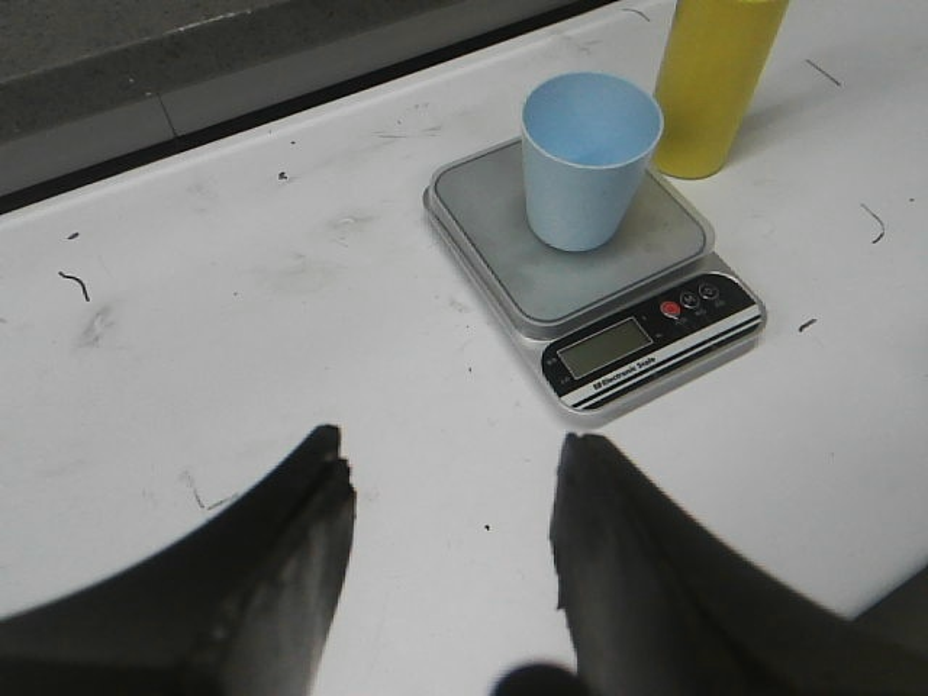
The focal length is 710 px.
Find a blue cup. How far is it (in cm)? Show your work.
Location: (590, 123)
Edges: (592, 73), (592, 248)
Apparent size = 248 - 73 = 175 px
Actual size ≈ 9.9 cm
Distance = focal length × actual size / apparent size = 710 × 9.9 / 175 = 40.2 cm
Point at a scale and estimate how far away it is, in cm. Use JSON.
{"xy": [616, 322], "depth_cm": 42.5}
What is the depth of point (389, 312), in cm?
45.7
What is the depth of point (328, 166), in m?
0.534
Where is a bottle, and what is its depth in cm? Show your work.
Location: (719, 42)
Edges: (661, 65), (751, 95)
Apparent size = √((751 - 661)² + (95 - 65)²) = 95 px
Actual size ≈ 6.1 cm
Distance = focal length × actual size / apparent size = 710 × 6.1 / 95 = 45.6 cm
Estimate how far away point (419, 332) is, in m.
0.448
